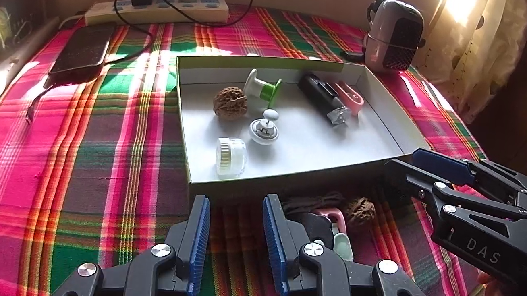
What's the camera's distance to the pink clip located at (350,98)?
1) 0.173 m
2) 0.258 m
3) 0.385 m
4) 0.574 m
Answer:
2
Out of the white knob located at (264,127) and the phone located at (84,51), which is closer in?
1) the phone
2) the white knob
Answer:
2
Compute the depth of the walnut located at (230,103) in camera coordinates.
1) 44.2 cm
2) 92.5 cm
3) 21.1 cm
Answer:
3
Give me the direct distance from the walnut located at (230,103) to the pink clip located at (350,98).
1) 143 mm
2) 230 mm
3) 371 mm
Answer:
1
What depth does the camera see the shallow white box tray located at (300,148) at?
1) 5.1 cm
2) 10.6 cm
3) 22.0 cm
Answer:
3
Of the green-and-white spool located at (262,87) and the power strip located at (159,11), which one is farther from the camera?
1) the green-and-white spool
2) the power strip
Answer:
2
